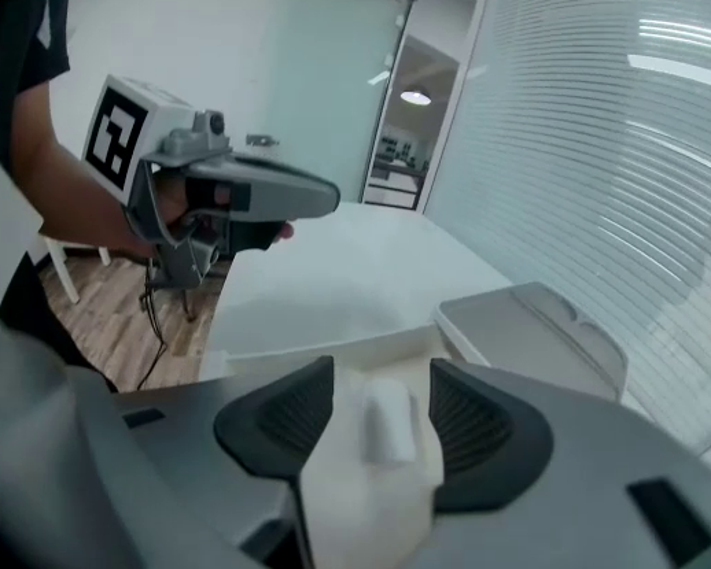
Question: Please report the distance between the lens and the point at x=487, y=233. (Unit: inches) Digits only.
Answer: 20.2

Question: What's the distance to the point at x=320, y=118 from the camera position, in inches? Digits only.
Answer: 44.4

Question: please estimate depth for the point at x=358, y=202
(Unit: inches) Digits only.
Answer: 63.2

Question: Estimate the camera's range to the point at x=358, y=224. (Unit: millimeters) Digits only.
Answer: 552

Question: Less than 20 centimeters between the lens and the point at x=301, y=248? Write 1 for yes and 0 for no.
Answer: 0

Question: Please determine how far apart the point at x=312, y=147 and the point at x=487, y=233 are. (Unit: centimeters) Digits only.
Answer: 129.3

